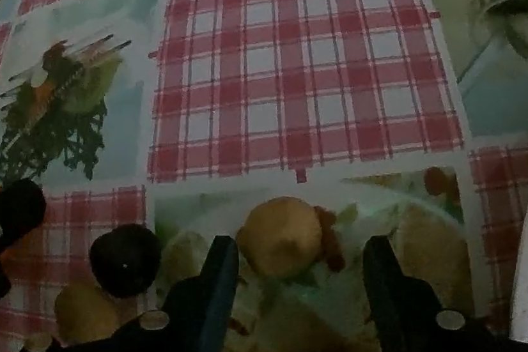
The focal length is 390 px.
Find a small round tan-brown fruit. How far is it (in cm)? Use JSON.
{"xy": [279, 236], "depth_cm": 11.6}
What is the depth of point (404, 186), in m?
0.137
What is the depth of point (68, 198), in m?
0.155
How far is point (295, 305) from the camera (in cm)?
12.8
